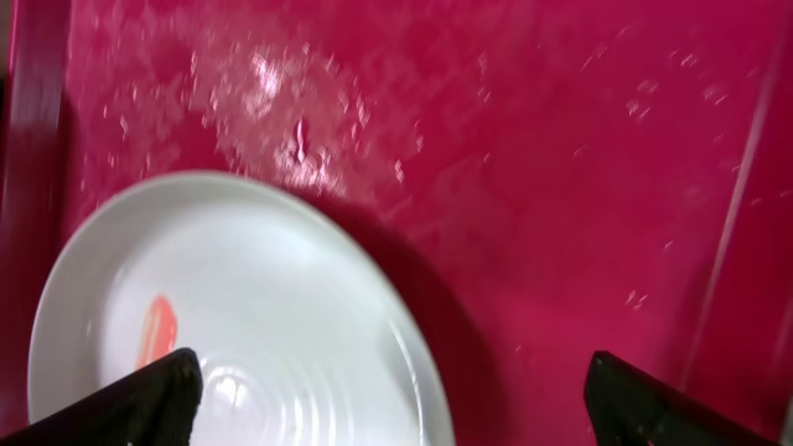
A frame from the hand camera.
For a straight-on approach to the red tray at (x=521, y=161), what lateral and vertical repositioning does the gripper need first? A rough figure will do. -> Right: 0.04 m, then up: 0.04 m
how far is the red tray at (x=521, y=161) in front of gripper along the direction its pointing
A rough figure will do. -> 0.05 m
